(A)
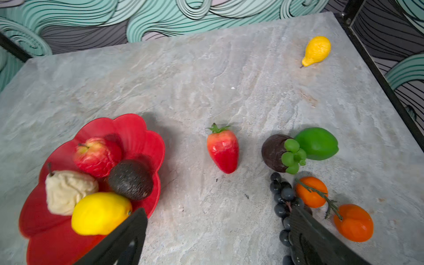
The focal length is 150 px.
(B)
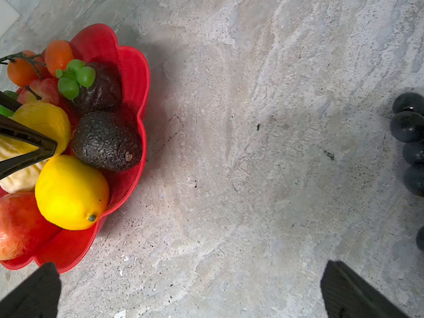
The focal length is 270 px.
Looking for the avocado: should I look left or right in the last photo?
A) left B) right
A) left
